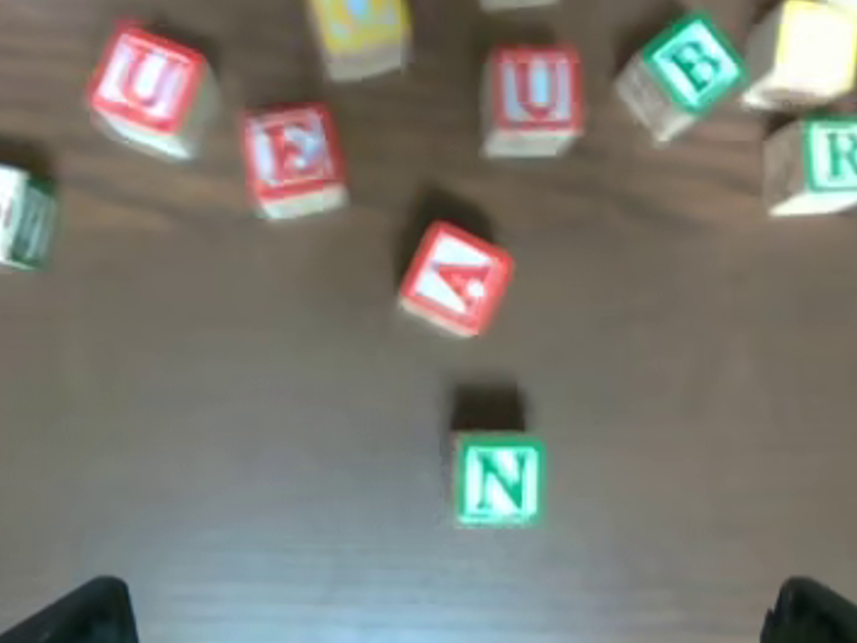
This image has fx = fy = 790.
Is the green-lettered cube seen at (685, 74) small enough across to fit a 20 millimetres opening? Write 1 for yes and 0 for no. 0
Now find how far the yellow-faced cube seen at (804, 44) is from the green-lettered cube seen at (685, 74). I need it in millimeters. 47 millimetres
